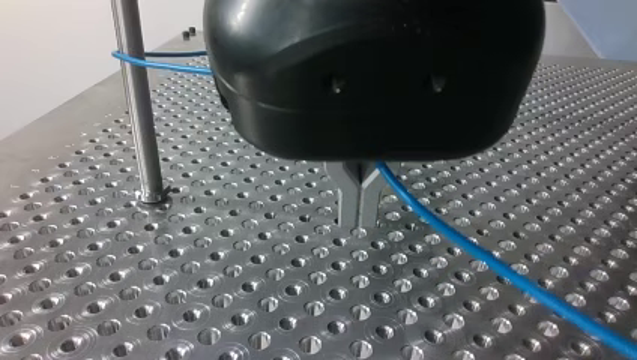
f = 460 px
Prompt: Is the point at [331, 333] nearer the camera than the point at [586, 63], or is it the reverse? Answer in a sentence.
Response: Depth-wise, of the point at [331, 333] and the point at [586, 63], the nearer is the point at [331, 333].

Prompt: Roughly how far is the point at [191, 333] from the point at [203, 180] in the actual scene? Measure in cm. Answer in a sentence.
Response: In the real scene, the point at [191, 333] and the point at [203, 180] are separated by 12.7 cm, point to point.

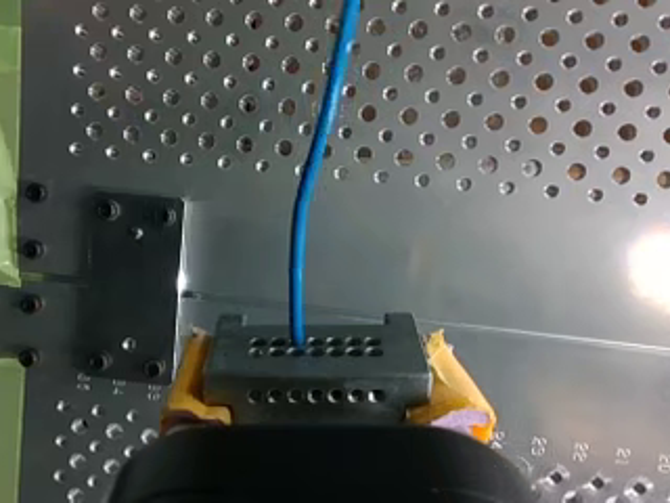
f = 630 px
Prompt: Roughly how far is the point at [440, 277] from the point at [222, 231] in the actual scene? Measure in cm. Answer in a sentence.
Response: In the real scene, the point at [440, 277] and the point at [222, 231] are separated by 11.3 cm, point to point.

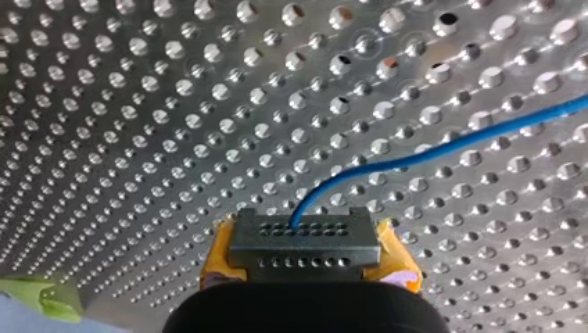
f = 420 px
Prompt: Roughly how far is the point at [160, 318] from the point at [230, 132] in the actual scene? Measure in cm. Answer in a sentence.
Response: In the real scene, the point at [160, 318] and the point at [230, 132] are separated by 25.6 cm, point to point.

